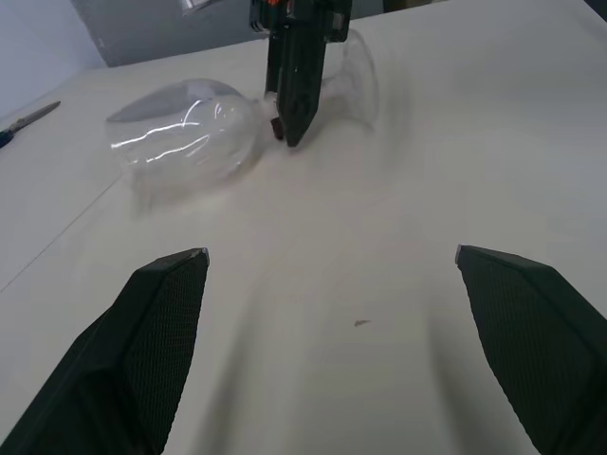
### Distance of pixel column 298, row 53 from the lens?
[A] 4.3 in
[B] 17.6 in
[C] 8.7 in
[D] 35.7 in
C

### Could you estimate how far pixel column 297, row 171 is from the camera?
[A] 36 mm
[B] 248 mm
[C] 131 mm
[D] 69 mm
B

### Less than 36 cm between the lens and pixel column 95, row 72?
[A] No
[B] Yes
A

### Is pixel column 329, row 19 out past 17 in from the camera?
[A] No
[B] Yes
A

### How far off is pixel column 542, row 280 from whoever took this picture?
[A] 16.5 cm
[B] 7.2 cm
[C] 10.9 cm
B

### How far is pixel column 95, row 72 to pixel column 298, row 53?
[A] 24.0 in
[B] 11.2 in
A

